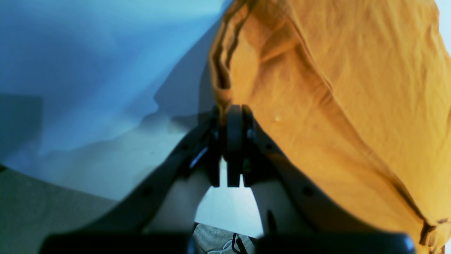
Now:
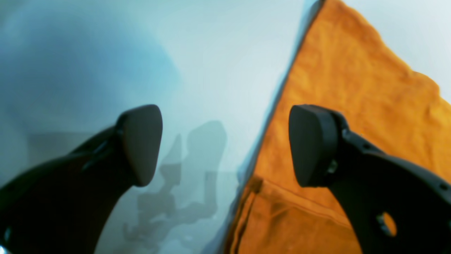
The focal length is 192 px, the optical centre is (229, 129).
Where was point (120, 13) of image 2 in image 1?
out of view
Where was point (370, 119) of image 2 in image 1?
[381, 12]
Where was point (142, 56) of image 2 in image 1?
out of view
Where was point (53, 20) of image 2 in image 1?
out of view
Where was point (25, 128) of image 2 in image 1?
out of view
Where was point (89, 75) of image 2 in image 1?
out of view
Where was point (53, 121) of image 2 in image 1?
out of view
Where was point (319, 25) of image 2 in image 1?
out of view
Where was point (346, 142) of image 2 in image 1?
on the gripper
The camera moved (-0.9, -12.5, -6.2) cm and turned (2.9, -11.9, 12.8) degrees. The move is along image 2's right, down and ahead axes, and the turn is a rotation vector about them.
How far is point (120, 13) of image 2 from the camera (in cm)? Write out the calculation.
In image 1: out of view, so can't triangulate
Estimated depth ≈ 17.5 cm
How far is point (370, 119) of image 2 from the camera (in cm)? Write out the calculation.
In image 1: (381, 12)
Lens distortion: small
Corrected for the turn = (381, 12) rotated by (-2.9, 11.9, -12.8) degrees = (414, -36)
Disparity in y = -36 - 119 = -155 px
Pixels from centre = -36 - 129 = -165 px
Depth = (focal length · move down - pixels from centre · move ahead) / disparity = (192 · (-12.5) - (-165) · (-6.2)) / (-155) = (-2400 - 1023) / (-155) = -3423 / (-155) = 22.1 cm
